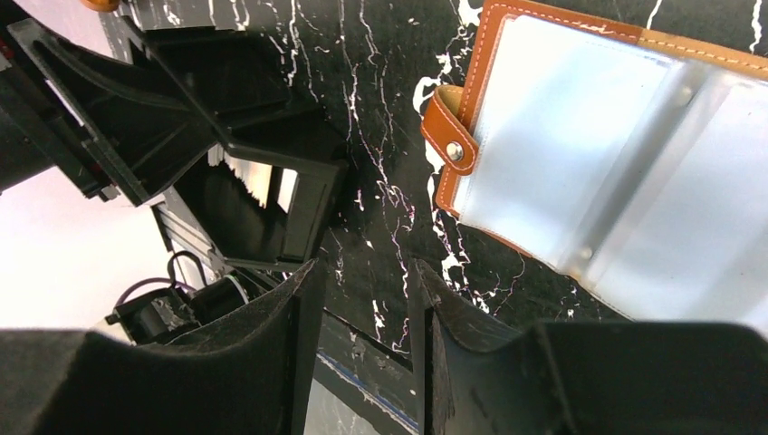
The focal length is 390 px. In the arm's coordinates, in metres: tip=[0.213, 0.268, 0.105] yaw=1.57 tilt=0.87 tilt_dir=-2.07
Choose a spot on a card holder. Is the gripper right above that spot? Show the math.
Card holder: pixel (600, 174)
Where the gripper would land: (473, 207)
Error right in the picture ≈ 0.052 m
Error up in the picture ≈ 0.031 m
Picture right, in the arm's axes = (cos(yaw), sin(yaw)) = (cos(1.57), sin(1.57)) = (0.001, 1.000)
Picture up, in the arm's axes = (-sin(yaw), cos(yaw)) = (-1.000, 0.001)
Move = error right × picture right + error up × picture up = 0.052 × (0.001, 1.000) + 0.031 × (-1.000, 0.001) = (-0.031, 0.052) m
New position = tip + move = (0.213, 0.268) + (-0.031, 0.052) = (0.182, 0.320) m
Length of the move = √((-0.031)² + 0.052²) = 0.061 m
Lined up (within 0.02 m)? 0.061 ≥ 0.02, so no
